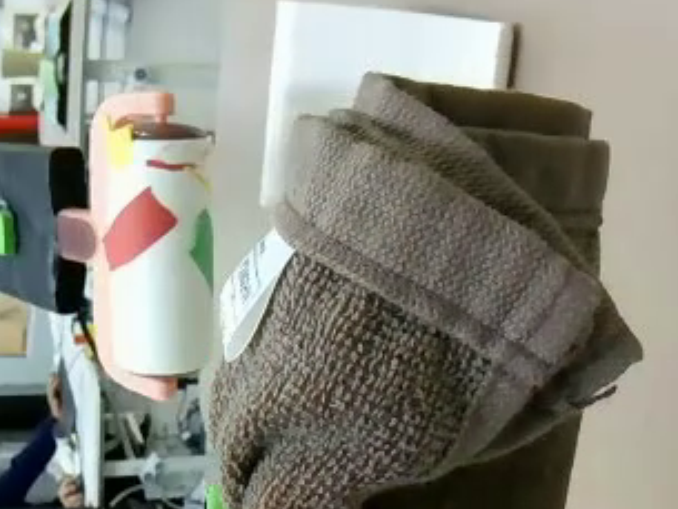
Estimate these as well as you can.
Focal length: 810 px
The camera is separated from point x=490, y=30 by 14.3 inches.
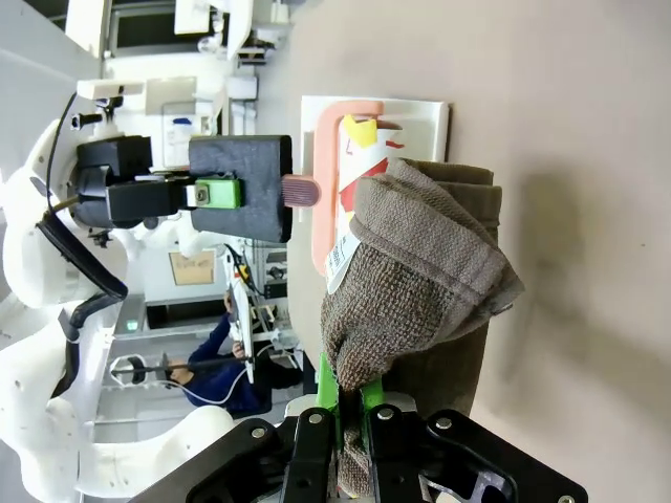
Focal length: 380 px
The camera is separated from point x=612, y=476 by 5.6 inches.
